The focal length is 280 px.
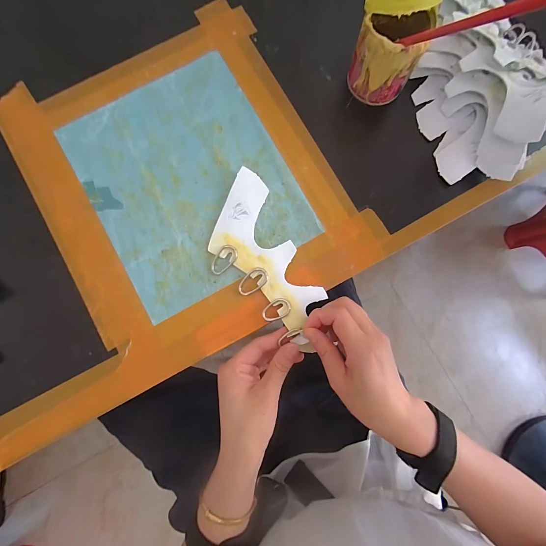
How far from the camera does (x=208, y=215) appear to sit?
299mm

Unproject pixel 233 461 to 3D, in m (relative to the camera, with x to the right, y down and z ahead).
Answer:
(-0.035, 0.168, 0.248)

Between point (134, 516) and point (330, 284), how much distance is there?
110.7 centimetres

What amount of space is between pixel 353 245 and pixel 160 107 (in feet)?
0.866

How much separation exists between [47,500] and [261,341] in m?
1.139

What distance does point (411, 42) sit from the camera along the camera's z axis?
0.797ft

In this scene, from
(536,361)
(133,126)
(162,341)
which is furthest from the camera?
(536,361)

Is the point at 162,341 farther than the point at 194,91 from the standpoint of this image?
No

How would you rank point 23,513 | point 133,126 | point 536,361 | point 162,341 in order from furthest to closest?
point 536,361
point 23,513
point 133,126
point 162,341

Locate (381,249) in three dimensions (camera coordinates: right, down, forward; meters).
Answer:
(0.114, -0.025, 0.294)

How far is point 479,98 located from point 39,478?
1401mm

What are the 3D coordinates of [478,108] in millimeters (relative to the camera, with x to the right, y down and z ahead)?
(226, -181, 306)

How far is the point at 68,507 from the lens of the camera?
88.8cm

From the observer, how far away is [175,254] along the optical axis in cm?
29.4

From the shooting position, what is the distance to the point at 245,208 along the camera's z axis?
11.67 inches

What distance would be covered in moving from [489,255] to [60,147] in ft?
4.150

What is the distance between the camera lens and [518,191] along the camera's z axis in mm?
1068

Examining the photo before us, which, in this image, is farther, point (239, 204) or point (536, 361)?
point (536, 361)

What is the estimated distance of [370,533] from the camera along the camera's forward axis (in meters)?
0.247

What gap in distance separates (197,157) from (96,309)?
0.193 m

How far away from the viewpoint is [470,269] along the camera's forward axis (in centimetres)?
103.6

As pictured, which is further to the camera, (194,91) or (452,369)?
(452,369)

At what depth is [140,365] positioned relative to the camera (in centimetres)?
27.9
